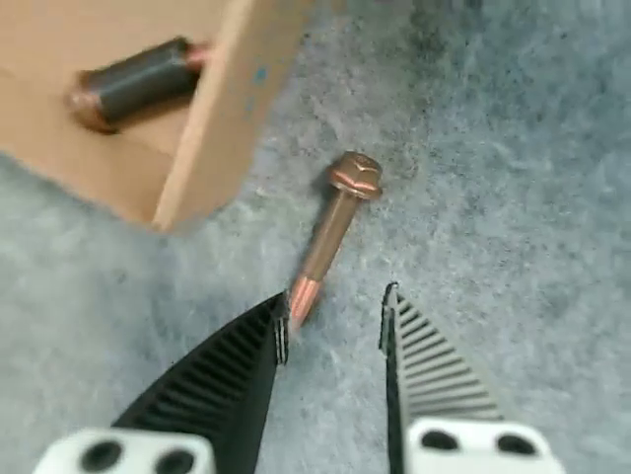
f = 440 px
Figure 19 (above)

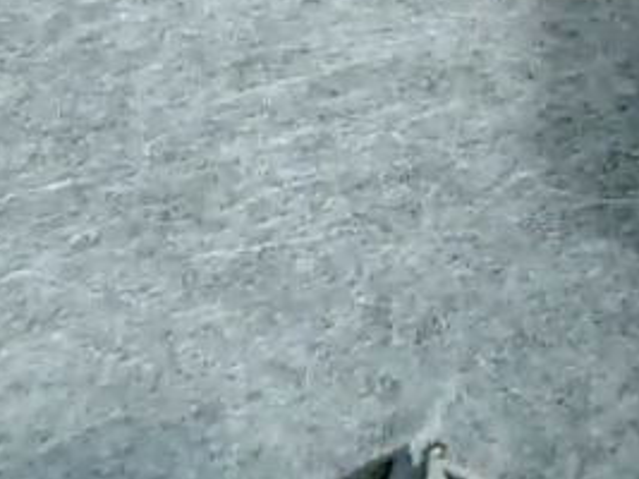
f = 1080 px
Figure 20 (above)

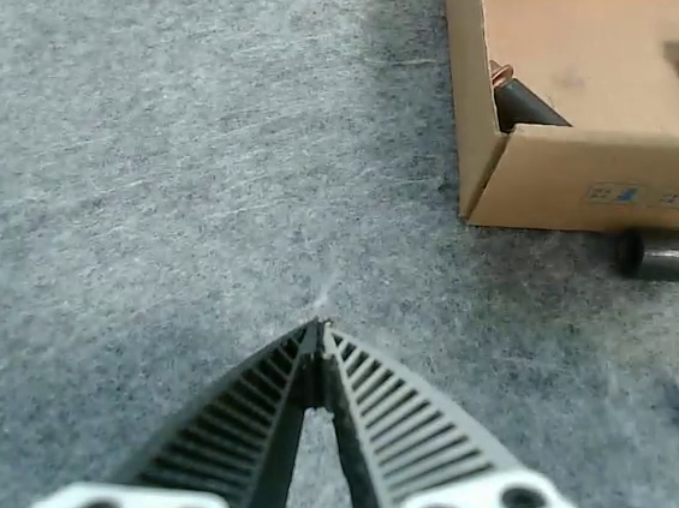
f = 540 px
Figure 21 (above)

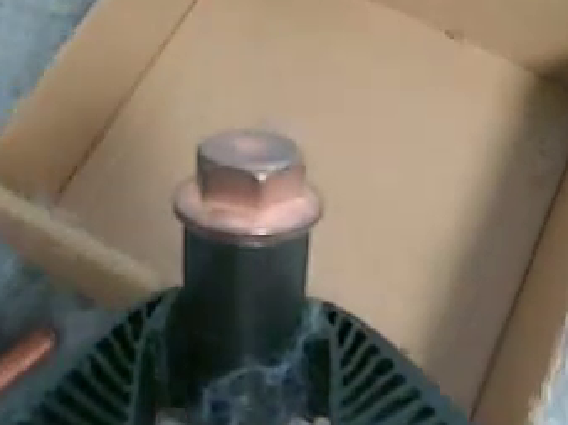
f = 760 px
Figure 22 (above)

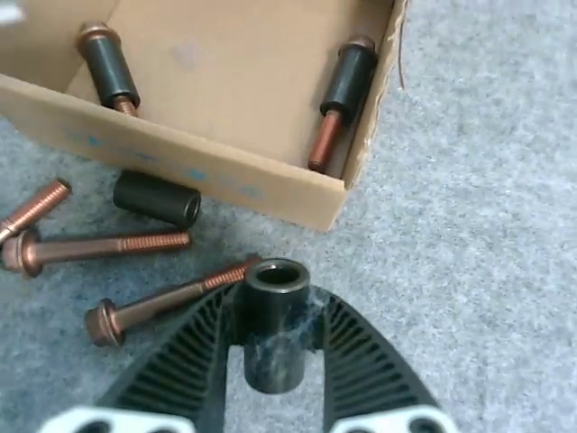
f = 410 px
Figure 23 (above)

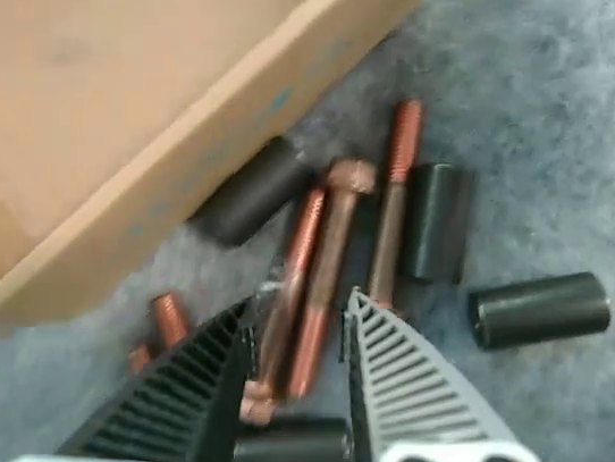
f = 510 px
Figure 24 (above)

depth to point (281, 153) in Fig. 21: 21.3 cm.
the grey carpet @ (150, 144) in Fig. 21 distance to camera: 21.4 cm.
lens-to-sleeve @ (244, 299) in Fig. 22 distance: 10.8 cm.
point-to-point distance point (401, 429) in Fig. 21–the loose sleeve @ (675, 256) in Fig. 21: 13.5 cm.
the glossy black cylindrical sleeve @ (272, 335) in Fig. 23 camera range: 10.9 cm.
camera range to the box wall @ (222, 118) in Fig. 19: 12.1 cm.
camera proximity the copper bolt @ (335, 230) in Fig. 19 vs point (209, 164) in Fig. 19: Point (209, 164) in Fig. 19.
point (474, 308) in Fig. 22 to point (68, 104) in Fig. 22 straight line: 14.2 cm.
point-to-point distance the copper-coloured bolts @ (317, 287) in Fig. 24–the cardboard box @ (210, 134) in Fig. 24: 6.1 cm.
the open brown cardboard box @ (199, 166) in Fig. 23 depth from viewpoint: 16.3 cm.
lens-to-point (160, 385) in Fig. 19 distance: 9.1 cm.
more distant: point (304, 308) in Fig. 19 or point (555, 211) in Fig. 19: Point (304, 308) in Fig. 19.
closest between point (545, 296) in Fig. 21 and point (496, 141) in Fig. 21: Point (496, 141) in Fig. 21.
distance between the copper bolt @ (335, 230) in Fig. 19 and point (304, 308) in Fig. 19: 3.5 cm.
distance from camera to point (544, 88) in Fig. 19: 14.0 cm.
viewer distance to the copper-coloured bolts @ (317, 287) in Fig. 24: 16.4 cm.
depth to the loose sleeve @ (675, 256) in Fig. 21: 17.8 cm.
